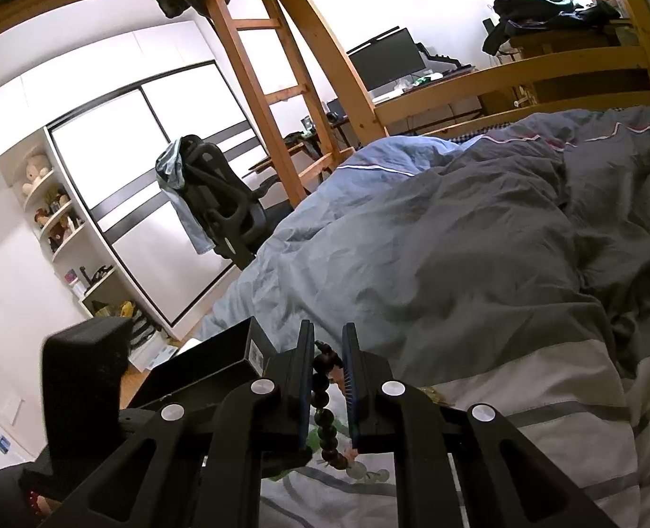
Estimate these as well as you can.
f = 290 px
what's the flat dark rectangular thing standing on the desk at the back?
it's a computer monitor.
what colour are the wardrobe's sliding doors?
white with dark grey stripes
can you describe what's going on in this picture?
a black gripper is holding a string of beads over a bed in a bedroom, and the view is tilted. behind it there's a wooden ladder and rail, a desk area, and a chair with clothing over it. a big sliding-door wardrobe and shelves with stuffed toys are on the left.
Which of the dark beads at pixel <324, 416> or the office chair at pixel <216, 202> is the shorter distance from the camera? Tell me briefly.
the dark beads
